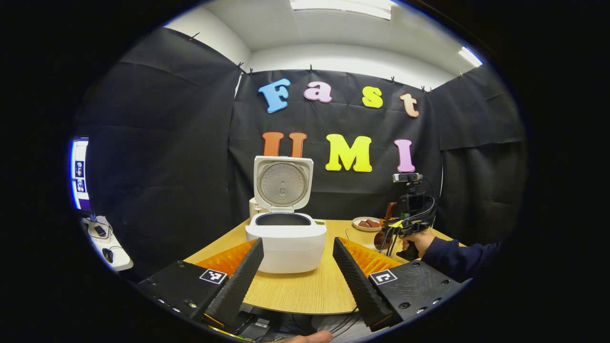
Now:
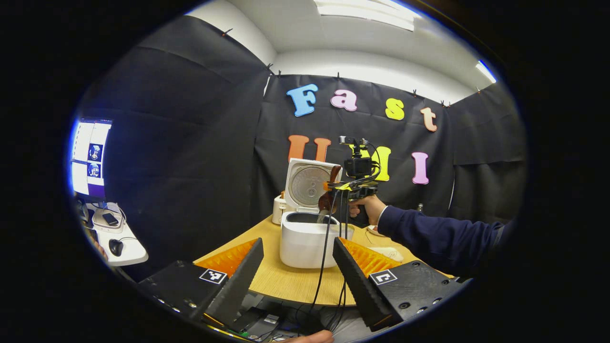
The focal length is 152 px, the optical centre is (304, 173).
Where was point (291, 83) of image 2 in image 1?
[263, 79]
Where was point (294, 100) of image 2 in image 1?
[266, 96]
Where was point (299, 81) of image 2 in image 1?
[270, 77]
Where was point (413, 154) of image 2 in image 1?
[396, 142]
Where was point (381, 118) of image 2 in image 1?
[358, 107]
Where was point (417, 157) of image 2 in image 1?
[400, 145]
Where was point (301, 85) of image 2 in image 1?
[273, 81]
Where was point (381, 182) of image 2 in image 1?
[364, 173]
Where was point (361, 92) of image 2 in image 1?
[335, 83]
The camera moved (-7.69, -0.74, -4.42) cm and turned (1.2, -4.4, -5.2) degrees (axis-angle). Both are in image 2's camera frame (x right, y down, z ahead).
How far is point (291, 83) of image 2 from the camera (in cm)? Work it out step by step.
Match in image 1: (263, 79)
Lens distortion: too large to triangulate
Estimated depth ≈ 114.7 cm
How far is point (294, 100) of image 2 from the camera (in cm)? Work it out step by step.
Match in image 1: (266, 96)
Lens distortion: too large to triangulate
Estimated depth ≈ 113.2 cm
